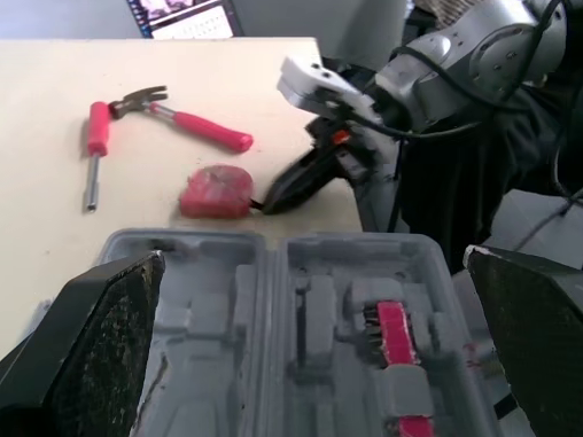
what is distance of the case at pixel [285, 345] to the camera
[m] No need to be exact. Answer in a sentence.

The z-distance from the camera to the case at pixel [285, 345] is 0.27m.

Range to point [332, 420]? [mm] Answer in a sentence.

Measured from the camera, point [332, 420] is 243mm away.

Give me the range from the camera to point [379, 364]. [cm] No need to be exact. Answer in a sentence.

The distance from the camera to point [379, 364] is 27cm.

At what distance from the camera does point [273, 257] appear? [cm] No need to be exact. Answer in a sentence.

The z-distance from the camera to point [273, 257] is 32cm.

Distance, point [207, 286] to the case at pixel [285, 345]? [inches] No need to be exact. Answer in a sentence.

Between point [207, 286] and the case at pixel [285, 345], the distance is 3in.

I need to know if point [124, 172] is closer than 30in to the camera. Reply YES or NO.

YES

